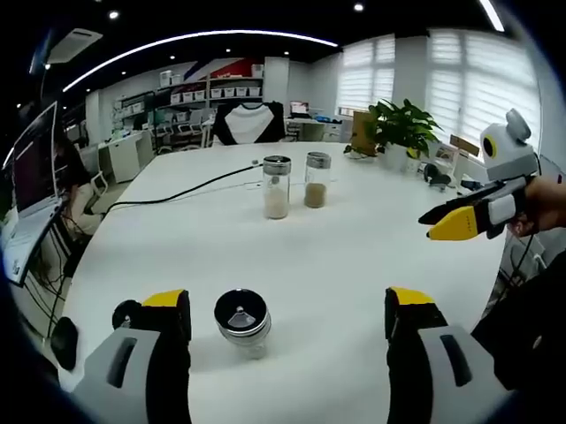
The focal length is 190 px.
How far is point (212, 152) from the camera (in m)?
0.861
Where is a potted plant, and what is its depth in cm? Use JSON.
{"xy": [398, 128], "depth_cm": 70.0}
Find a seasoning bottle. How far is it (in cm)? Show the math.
Location: (317, 172)
Opposite edges: (305, 179), (329, 180)
Size in pixels = sqrt((329 - 305)**2 + (180 - 179)**2) = 24 px
True size ~ 5.5 cm
Distance from the camera = focal length * true size / size in pixels = 190 * 5.5 / 24 = 43.5 cm
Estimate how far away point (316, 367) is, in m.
0.149
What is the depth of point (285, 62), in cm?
379.1
